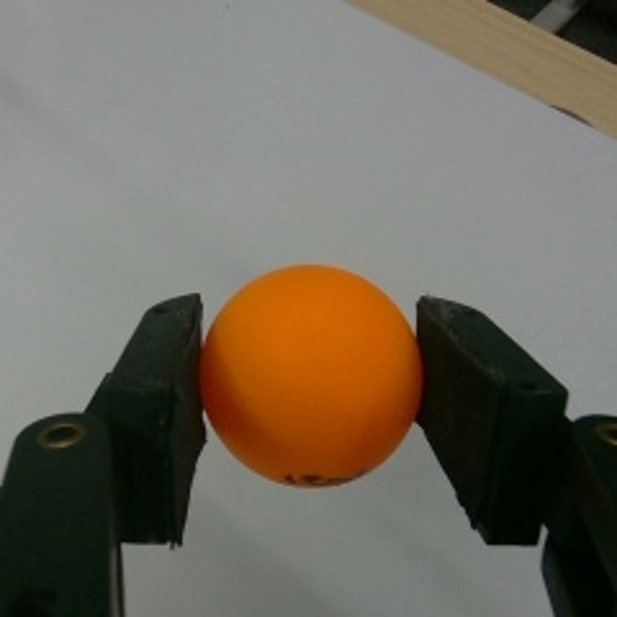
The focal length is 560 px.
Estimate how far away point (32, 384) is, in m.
0.19
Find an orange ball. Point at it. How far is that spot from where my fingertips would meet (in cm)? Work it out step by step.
Where the fingertips would meet: pixel (308, 340), depth ≈ 11.2 cm
Orange ball: pixel (312, 374), depth ≈ 8.4 cm
Forward = object depth - fingertip depth = 8.4 - 11.2 = -2.8 cm
Right of the fingertips ≈ -0.2 cm
Down from the fingertips ≈ 0.3 cm
Straight-line distance = sqrt(forward^2 + right^2 + down^2) = sqrt((-2.8)^2 + (-0.2)^2 + 0.3^2) = 2.8 cm
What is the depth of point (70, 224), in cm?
22.7
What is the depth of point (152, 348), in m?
0.08
